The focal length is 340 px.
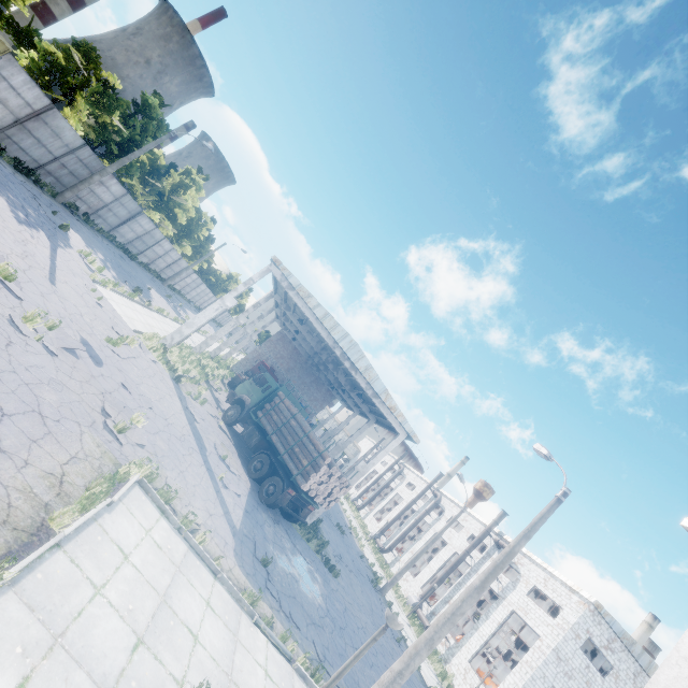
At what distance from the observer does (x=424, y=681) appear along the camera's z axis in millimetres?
18594

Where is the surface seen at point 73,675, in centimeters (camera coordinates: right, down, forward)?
(-333, 409, 424)

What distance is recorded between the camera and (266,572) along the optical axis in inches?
432

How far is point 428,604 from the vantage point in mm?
31953

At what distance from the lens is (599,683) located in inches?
923

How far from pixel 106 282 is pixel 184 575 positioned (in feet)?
51.1

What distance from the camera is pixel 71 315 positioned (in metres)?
11.7

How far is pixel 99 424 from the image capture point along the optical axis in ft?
28.2

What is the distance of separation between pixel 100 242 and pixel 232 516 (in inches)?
934

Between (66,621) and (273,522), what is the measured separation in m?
11.3

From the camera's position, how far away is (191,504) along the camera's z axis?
984 centimetres

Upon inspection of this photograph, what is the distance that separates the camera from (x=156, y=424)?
38.0ft

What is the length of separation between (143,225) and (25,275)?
2396cm

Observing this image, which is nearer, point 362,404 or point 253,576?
point 253,576

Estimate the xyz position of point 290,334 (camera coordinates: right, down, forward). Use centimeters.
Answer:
(-626, -107, 4044)

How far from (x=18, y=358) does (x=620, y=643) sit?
3732cm

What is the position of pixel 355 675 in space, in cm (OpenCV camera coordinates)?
(38, 1102, 1143)

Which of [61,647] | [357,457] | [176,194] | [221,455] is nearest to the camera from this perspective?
[61,647]

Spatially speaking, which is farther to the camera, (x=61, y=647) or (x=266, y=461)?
(x=266, y=461)

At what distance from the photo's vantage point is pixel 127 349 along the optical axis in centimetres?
1405

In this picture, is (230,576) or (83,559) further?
(230,576)

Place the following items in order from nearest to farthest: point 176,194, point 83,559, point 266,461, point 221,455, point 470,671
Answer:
point 83,559 < point 221,455 < point 266,461 < point 470,671 < point 176,194

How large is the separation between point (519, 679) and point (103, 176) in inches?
1703
